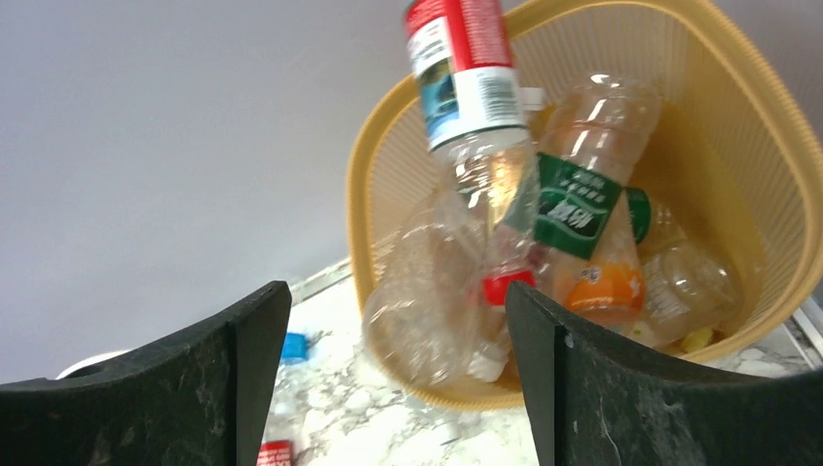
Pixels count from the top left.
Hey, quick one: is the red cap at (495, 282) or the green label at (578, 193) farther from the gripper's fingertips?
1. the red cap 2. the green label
2.
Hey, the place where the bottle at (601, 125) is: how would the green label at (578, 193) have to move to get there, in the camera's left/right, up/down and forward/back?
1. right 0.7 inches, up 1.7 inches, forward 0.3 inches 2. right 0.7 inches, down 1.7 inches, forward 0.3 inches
1.
